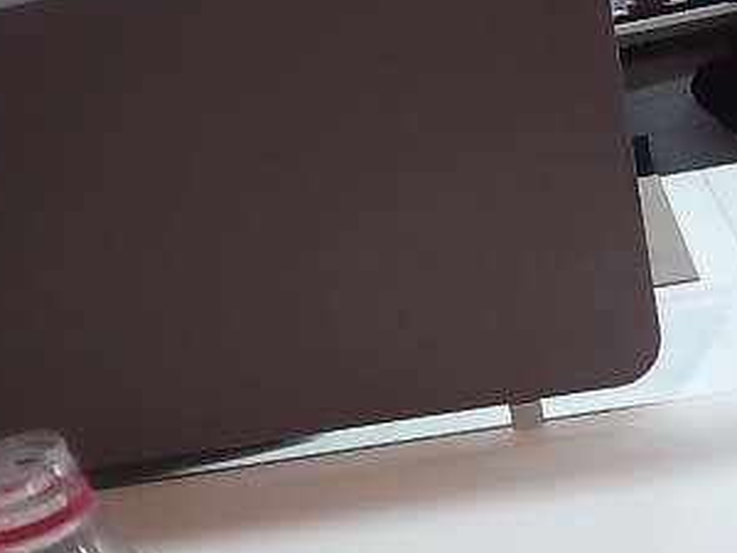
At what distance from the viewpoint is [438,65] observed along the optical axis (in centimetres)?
70.2

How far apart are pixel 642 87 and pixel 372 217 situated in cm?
318.1

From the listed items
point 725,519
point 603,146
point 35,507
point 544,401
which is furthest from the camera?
point 544,401

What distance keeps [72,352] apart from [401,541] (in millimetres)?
286

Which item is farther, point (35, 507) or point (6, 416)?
point (6, 416)

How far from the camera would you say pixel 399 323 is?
0.77m

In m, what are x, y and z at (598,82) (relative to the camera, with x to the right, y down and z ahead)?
(0.143, -0.121, 0.690)

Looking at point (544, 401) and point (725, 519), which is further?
point (544, 401)

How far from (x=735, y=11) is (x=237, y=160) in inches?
122.77

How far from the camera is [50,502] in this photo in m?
0.29

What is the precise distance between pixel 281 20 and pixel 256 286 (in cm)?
17.8

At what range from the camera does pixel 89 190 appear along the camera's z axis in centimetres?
76.8

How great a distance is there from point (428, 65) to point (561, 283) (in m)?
0.17

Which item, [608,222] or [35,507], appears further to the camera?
[608,222]

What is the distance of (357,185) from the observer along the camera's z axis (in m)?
0.74

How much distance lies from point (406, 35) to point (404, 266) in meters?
0.15

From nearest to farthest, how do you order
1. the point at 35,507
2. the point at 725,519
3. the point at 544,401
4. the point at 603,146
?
the point at 35,507 < the point at 725,519 < the point at 603,146 < the point at 544,401

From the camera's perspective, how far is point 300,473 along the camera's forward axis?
0.81 m

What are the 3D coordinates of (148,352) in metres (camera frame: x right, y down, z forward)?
(-0.153, 0.054, 0.804)

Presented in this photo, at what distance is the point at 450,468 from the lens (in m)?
0.76

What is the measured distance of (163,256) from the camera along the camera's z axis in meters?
0.78

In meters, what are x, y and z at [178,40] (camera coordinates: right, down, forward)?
(-0.118, -0.147, 0.725)

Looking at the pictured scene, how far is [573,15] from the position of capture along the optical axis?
0.68 metres
